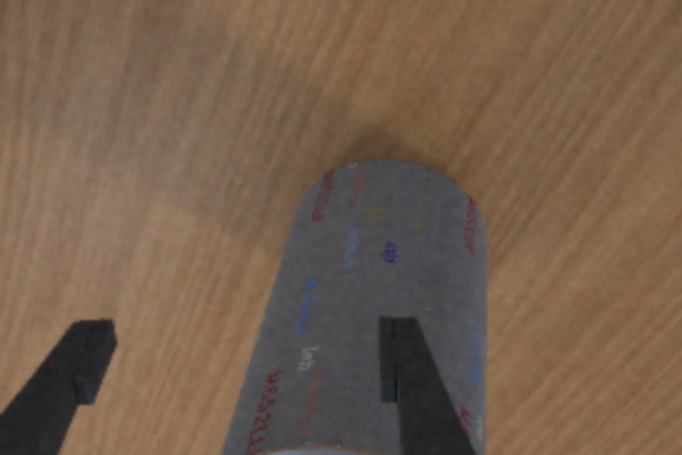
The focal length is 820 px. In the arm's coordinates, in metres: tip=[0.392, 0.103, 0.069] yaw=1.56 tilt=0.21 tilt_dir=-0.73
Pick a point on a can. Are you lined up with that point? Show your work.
Can: at (321, 396)
Going straight down, the gripper lands at: (343, 35)
Gap right in the image: about 0.008 m (measured in the arm's xy plane; from this camera angle, the point appears left of the landing spot)
Gap up in the image: about -0.040 m
Image right, in the arm's axes = (cos(yaw), sin(yaw)) = (cos(1.56), sin(1.56)) = (0.011, 1.000)
Image up, in the arm's axes = (-sin(yaw), cos(yaw)) = (-1.000, 0.011)
Move = gap right * image right + gap up * image up = 0.008 * (0.011, 1.000) + (-0.040) * (-1.000, 0.011) = (0.040, 0.008) m
Target = tip + move = (0.392, 0.103) + (0.040, 0.008) = (0.432, 0.111) m
Length of the move = sqrt(0.040^2 + 0.008^2) = 0.041 m
Lined up (within 0.02 m)? 0.041 >= 0.02, so no
